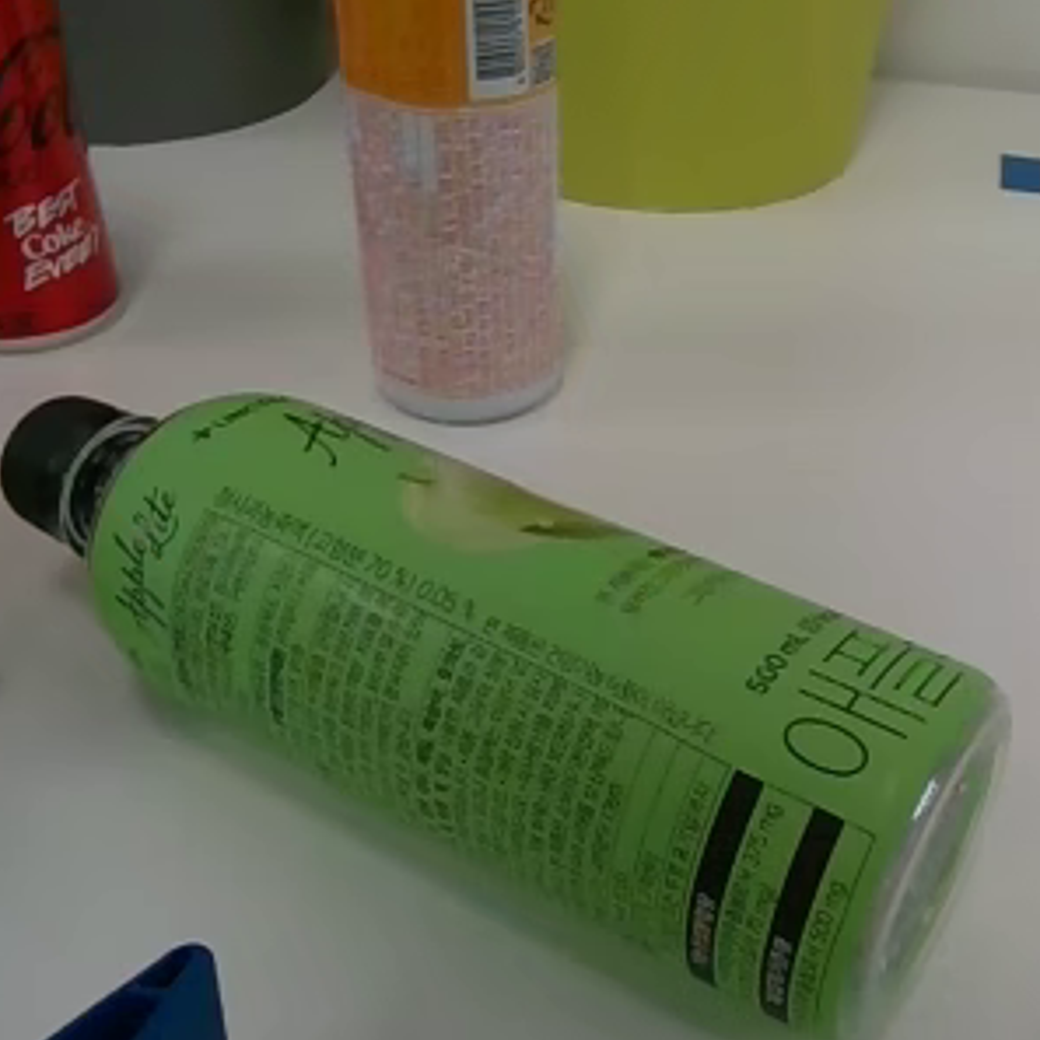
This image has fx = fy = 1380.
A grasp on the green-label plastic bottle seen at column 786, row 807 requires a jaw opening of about 5.9 centimeters.
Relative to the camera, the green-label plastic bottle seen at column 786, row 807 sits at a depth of 19.7 centimeters.
